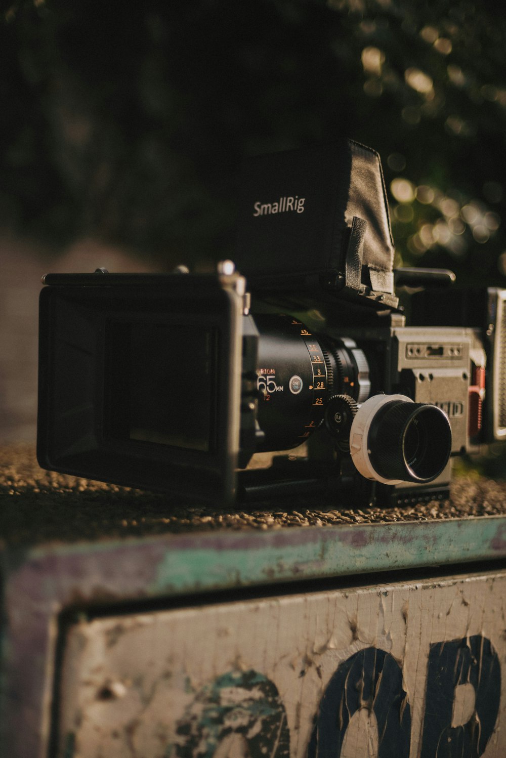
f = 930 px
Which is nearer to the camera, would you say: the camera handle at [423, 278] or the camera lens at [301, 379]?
The camera lens
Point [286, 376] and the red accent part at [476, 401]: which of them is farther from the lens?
The red accent part at [476, 401]
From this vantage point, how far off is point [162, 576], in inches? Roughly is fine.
24in
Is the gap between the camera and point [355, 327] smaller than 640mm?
No
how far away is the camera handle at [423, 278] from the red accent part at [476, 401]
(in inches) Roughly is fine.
5in
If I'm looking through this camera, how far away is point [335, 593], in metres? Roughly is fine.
0.69m
